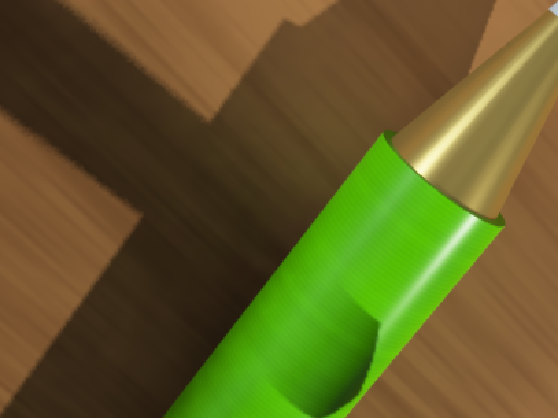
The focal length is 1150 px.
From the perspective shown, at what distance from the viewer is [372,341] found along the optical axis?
12.4 centimetres

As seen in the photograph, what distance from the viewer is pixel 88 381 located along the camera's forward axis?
0.465ft

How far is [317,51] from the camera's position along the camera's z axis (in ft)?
0.417

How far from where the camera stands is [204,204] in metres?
0.133

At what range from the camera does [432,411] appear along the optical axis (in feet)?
0.486

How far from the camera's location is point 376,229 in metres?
0.120

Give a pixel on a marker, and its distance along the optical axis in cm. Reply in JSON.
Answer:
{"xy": [362, 276], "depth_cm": 12.1}

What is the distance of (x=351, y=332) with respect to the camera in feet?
0.404

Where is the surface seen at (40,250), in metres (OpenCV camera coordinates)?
(-0.028, 0.005, 0.134)

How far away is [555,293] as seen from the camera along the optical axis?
0.468 ft

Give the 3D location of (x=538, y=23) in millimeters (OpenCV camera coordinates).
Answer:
(27, -19, 119)
